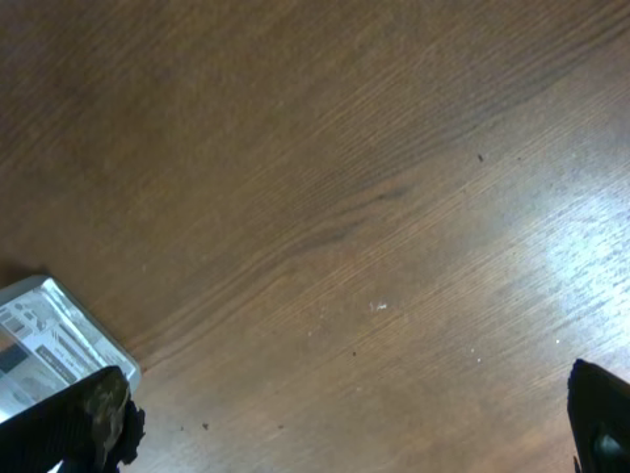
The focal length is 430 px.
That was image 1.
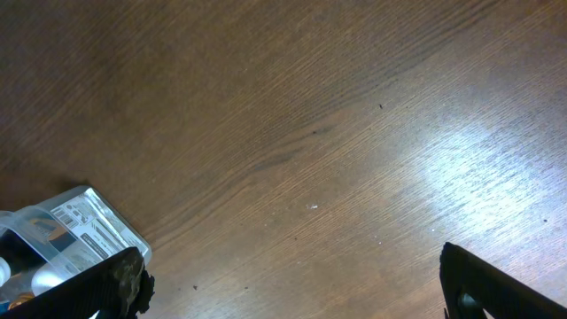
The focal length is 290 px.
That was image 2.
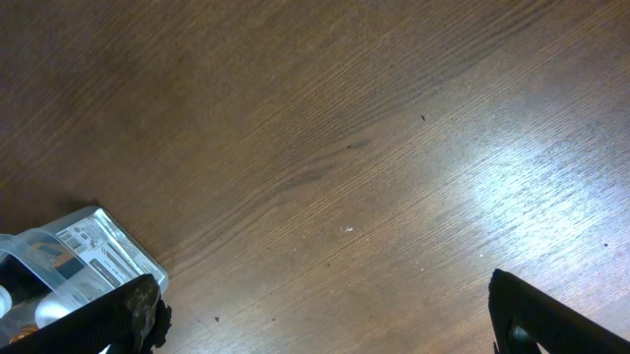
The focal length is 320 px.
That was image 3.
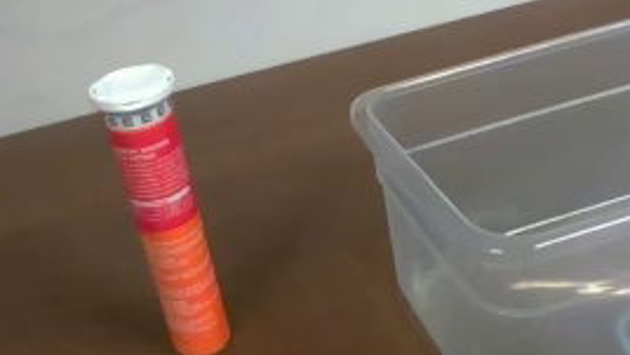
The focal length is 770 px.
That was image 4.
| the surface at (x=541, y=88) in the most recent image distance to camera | 0.36 metres |
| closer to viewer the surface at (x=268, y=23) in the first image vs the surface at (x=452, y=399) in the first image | the surface at (x=268, y=23) in the first image |
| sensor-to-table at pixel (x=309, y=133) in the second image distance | 0.29 metres |
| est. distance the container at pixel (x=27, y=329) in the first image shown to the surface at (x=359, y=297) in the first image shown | 0.21 metres |
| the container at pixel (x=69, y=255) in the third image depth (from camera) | 0.25 metres |
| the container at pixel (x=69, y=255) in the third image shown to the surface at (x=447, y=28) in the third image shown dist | 0.35 metres |
